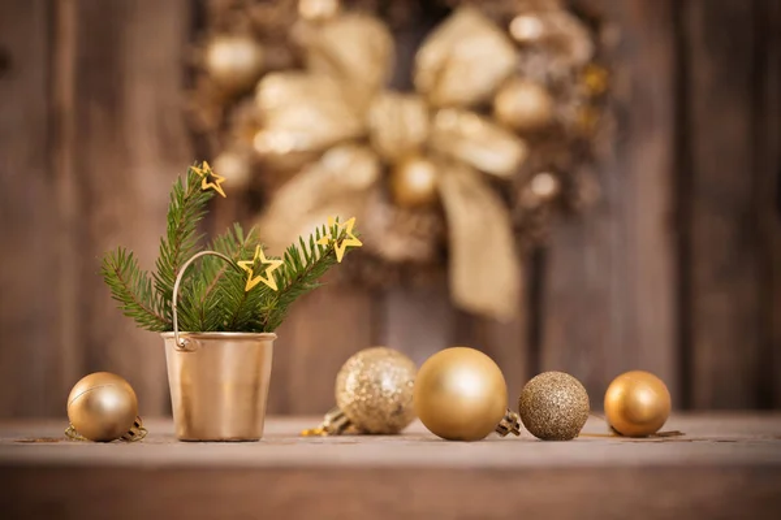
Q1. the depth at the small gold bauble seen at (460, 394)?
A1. 92.5 cm, roughly.

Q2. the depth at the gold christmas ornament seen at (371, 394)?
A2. 101.5 cm, roughly.

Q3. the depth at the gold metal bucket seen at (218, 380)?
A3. 90.8 cm, roughly.

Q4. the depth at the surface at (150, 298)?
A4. 94.8 cm, roughly.

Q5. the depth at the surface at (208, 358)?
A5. 90.6 cm, roughly.

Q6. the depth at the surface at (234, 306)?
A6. 92.5 cm, roughly.

